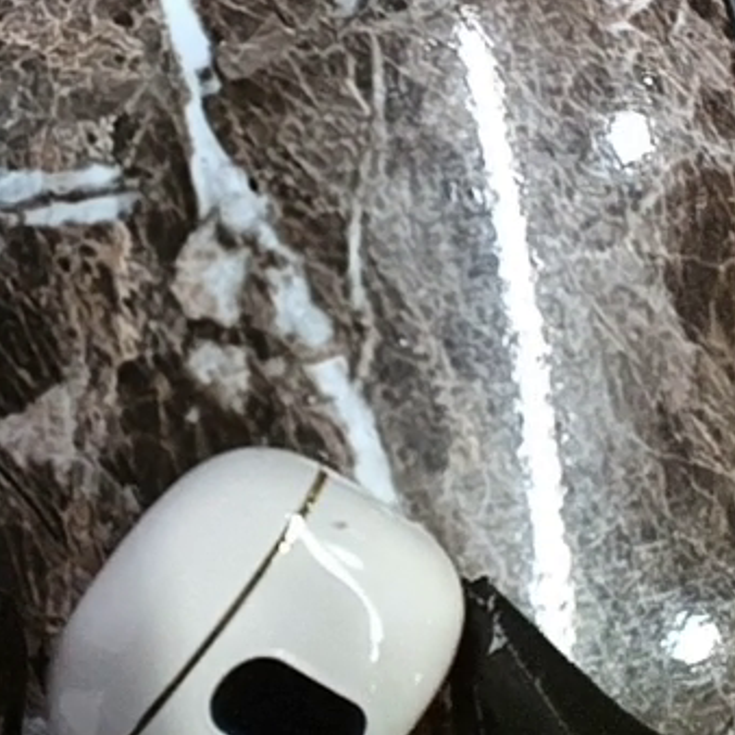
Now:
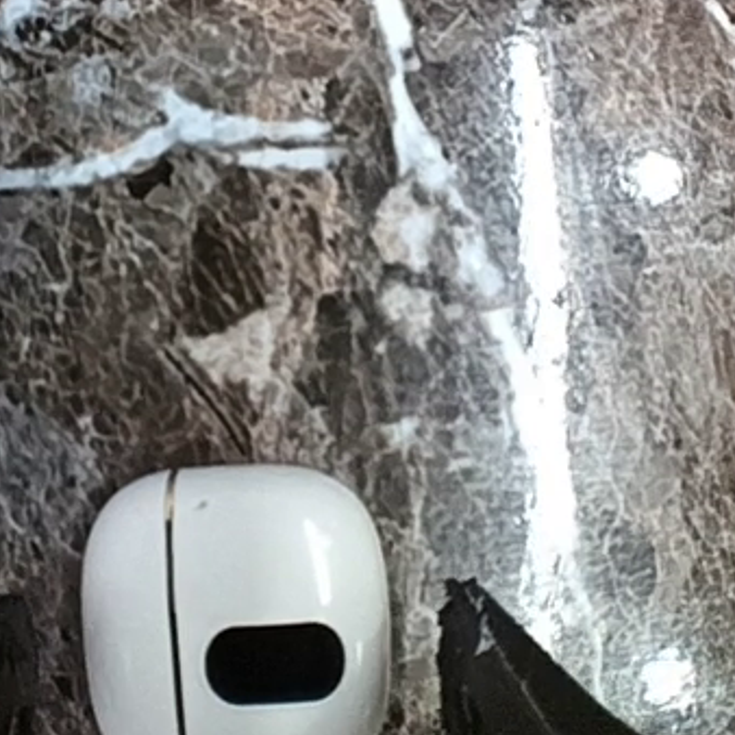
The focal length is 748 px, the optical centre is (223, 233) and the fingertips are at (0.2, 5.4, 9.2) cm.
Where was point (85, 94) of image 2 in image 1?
out of view
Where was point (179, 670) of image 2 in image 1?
out of view
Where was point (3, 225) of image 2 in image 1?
out of view
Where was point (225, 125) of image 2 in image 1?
[9, 182]
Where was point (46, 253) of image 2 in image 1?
out of view
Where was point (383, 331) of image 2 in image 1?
[193, 397]
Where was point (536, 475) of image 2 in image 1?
[391, 546]
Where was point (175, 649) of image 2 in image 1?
out of view
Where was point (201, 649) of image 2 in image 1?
out of view
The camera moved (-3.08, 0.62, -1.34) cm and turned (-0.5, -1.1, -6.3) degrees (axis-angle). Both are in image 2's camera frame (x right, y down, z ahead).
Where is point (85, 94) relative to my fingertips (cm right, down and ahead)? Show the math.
Same point in image 1: out of view, so can't triangulate
Depth ≈ 13.3 cm
Right of the camera = (x - centre x) * depth / focal length = (85 - 223) * 13.3 / 748 = -2.5 cm
Down from the camera = (y - centre y) * depth / focal length = (94 - 233) * 13.3 / 748 = -2.5 cm
From the fingertips = (right, down, depth) - fingertips = (-2.5, -2.5, 13.3) - (0.2, 5.4, 9.2) = (-2.7, -7.9, 4.1) cm
Would closing now pinch that exact spot? no
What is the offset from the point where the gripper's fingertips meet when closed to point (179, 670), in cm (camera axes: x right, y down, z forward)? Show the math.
Same point in image 1: out of view, so can't triangulate
Depth ≈ 8.4 cm
Right of the camera ≈ -0.6 cm
Down from the camera ≈ 5.6 cm
From the fingertips = (right, down, depth) - fingertips = (-0.6, 5.6, 8.4) - (0.2, 5.4, 9.2) = (-0.8, 0.2, -0.8) cm
Would closing now pinch that exact spot? yes
